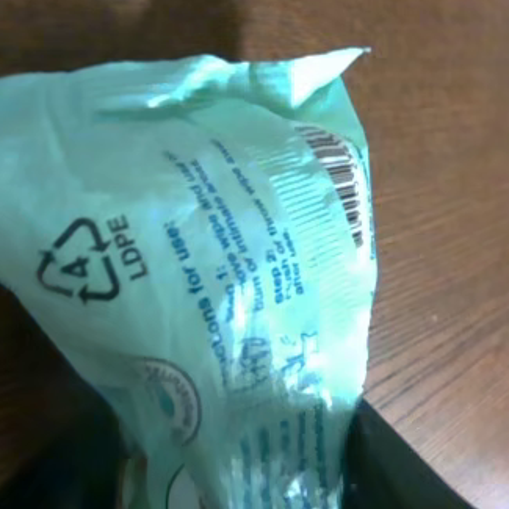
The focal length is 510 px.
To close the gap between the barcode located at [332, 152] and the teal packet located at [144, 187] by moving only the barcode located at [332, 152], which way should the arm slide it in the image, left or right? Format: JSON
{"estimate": "left"}
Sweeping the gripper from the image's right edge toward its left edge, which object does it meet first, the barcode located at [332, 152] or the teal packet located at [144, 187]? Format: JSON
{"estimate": "the barcode"}
